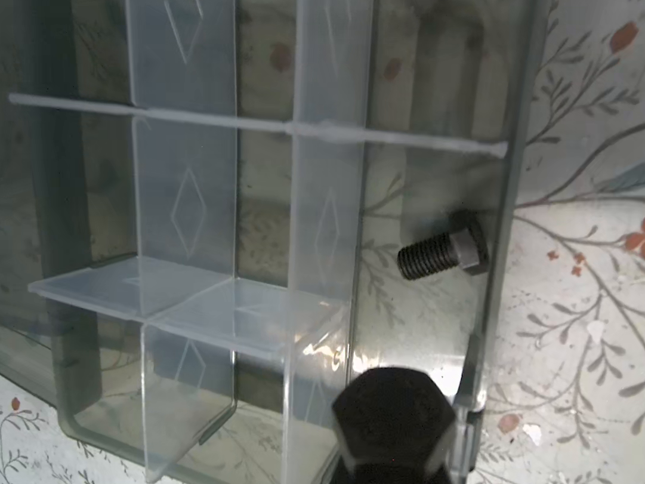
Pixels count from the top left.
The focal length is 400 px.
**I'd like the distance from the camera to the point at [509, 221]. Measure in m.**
Roughly 0.111 m

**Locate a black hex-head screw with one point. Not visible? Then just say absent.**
[394, 418]

